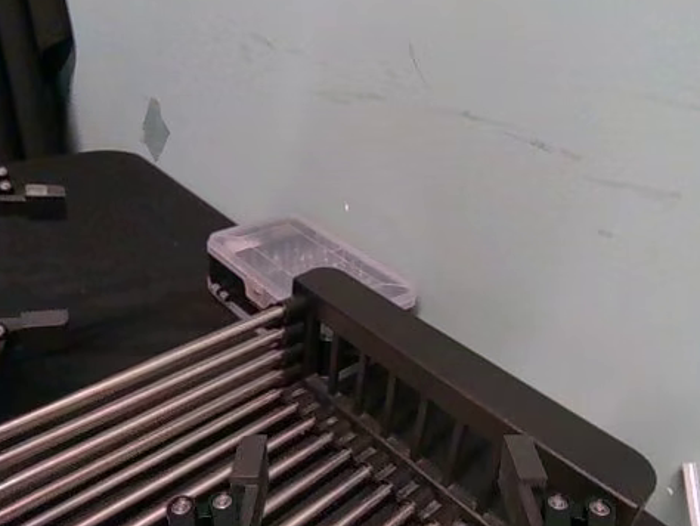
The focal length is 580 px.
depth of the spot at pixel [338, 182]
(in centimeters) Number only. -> 47
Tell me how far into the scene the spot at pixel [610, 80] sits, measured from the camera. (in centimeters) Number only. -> 29
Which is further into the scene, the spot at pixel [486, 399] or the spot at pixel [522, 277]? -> spot at pixel [522, 277]
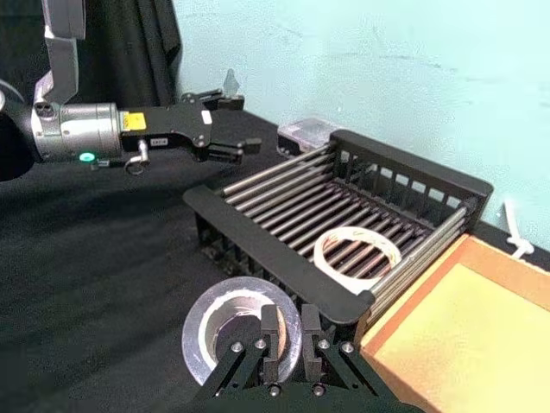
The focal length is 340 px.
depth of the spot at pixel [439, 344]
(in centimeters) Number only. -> 30
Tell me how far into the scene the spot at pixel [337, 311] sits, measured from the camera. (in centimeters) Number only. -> 23
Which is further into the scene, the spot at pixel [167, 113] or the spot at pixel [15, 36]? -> spot at pixel [15, 36]
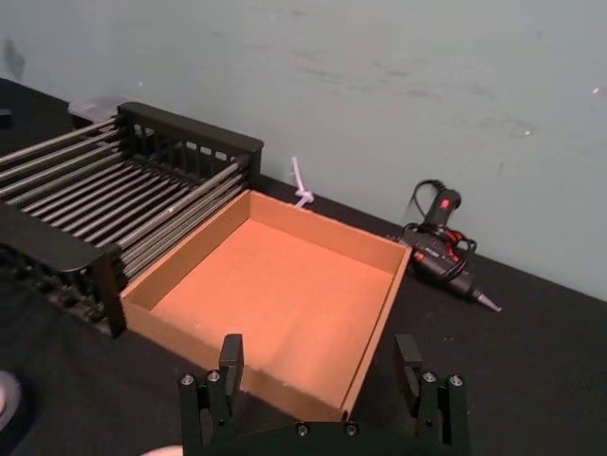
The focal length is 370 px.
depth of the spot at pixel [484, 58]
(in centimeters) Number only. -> 37
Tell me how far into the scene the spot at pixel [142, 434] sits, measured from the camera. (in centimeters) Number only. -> 25
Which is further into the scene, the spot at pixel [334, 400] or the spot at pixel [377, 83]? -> spot at pixel [377, 83]
